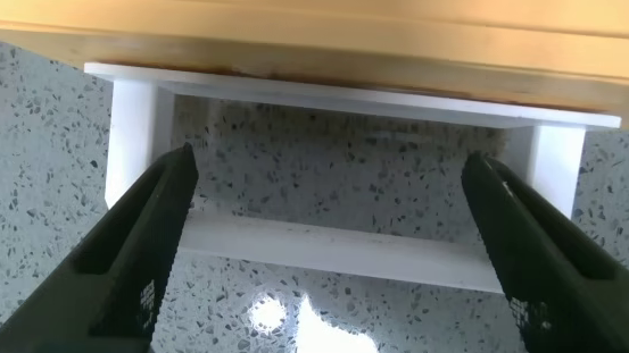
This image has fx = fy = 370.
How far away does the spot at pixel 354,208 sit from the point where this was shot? roughly 0.158 metres
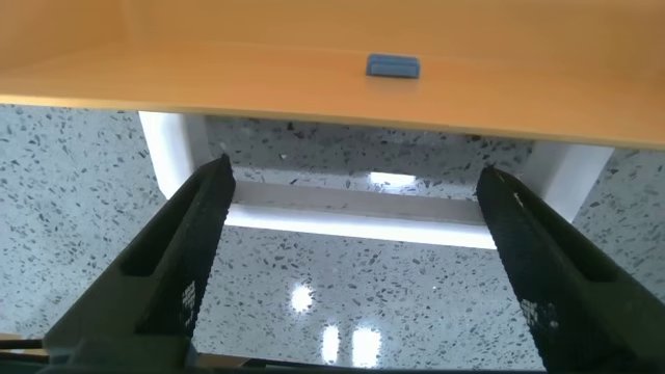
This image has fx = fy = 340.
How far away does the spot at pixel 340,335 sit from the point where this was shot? roughly 0.211 metres
